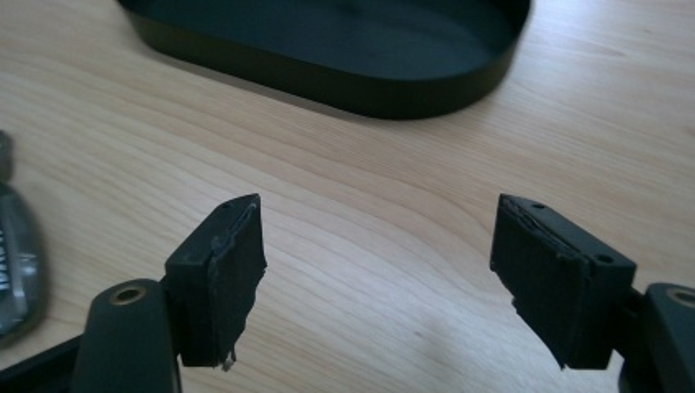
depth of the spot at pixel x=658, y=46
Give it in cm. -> About 22.1 cm.
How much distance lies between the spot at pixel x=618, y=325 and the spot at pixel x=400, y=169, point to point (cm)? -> roughly 12.9 cm
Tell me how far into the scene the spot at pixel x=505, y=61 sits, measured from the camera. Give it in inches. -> Close to 7.8 in.
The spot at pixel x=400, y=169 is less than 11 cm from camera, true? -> No.
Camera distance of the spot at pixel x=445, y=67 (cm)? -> Depth: 22.4 cm.
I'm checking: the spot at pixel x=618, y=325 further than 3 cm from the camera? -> Yes.
